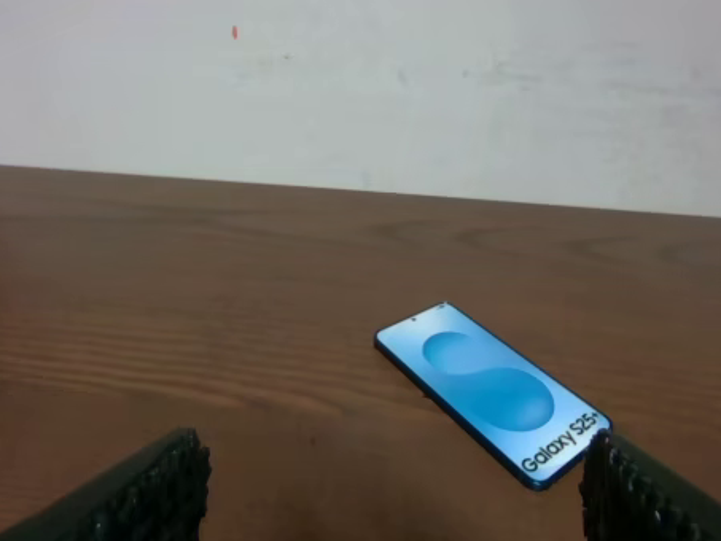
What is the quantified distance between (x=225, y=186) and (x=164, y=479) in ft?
1.874

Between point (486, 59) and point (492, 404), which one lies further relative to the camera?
point (486, 59)

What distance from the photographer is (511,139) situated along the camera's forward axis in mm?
571

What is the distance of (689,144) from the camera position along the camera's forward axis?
55.3cm

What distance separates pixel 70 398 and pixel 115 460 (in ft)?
0.212

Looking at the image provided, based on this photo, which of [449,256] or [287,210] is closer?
[449,256]

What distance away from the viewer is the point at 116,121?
61.2cm

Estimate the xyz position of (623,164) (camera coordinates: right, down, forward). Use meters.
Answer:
(0.302, -0.122, 0.573)

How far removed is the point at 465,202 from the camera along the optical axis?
1.980 feet

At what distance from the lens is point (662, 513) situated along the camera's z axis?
0.216 feet

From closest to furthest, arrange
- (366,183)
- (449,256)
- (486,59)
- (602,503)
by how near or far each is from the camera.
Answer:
(602,503) < (449,256) < (486,59) < (366,183)

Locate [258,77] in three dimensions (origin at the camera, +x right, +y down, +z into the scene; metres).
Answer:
(-0.109, -0.208, 0.567)

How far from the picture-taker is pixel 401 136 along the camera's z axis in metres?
0.584

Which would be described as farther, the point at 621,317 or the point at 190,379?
the point at 621,317

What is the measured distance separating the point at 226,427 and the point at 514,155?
17.06 inches

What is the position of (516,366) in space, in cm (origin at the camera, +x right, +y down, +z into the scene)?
(10.6, 6.6, 34.5)

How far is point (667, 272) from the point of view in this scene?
18.69 inches

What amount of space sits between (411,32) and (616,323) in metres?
0.348

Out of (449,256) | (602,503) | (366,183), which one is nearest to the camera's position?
(602,503)

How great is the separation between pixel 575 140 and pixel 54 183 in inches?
23.39

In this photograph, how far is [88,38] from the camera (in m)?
0.569

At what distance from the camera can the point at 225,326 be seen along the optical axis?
1.295ft

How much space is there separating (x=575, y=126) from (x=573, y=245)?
14.1cm
